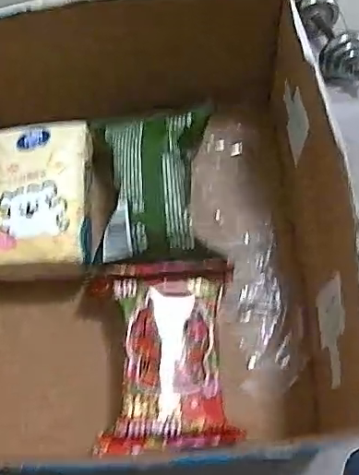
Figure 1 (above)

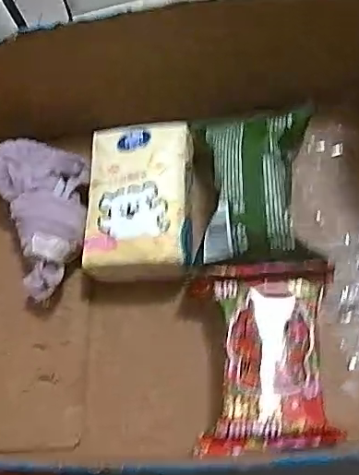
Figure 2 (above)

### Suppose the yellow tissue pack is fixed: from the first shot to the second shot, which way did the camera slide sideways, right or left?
Left

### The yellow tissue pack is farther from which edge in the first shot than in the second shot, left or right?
Right

